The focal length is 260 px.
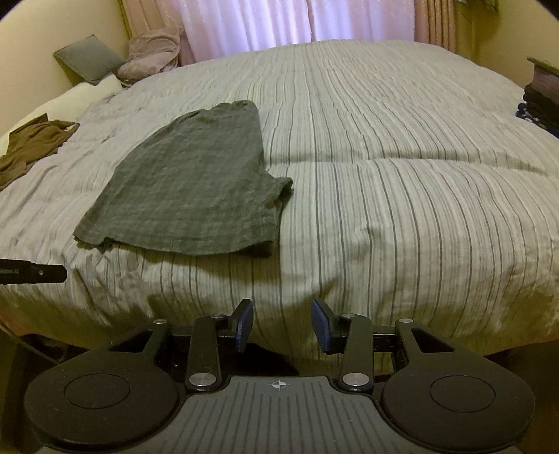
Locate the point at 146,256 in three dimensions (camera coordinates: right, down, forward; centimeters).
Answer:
(-13.4, 1.5, 23.9)

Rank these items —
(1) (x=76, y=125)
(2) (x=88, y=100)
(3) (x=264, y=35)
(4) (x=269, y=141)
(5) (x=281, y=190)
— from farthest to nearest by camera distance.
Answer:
(3) (x=264, y=35)
(2) (x=88, y=100)
(1) (x=76, y=125)
(4) (x=269, y=141)
(5) (x=281, y=190)

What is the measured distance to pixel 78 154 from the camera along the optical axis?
1.767 ft

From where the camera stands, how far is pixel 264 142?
34.0 cm

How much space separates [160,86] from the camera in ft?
3.09

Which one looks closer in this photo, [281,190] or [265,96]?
[281,190]

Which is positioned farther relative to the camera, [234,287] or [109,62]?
[109,62]

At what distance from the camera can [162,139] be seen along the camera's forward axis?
0.38 m

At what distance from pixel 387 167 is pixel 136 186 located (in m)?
0.31

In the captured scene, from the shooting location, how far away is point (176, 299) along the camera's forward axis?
22.9 cm

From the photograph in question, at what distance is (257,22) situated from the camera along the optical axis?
55.49 inches

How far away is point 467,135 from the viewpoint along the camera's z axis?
29.4 centimetres

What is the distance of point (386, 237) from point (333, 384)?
0.16 meters

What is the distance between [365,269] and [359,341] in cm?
12.8

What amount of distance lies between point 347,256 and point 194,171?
0.21 meters

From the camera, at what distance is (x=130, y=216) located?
0.27m

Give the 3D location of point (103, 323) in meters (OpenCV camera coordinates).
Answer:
(-0.222, 0.104, 0.264)

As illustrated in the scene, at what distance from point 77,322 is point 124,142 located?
0.38m

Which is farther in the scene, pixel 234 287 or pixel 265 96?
pixel 265 96

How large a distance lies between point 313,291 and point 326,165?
5.87 inches

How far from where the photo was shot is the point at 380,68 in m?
0.61

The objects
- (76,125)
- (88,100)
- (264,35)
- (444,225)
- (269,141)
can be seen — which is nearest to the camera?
(444,225)

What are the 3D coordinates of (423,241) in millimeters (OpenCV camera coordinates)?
(118, 0, 190)
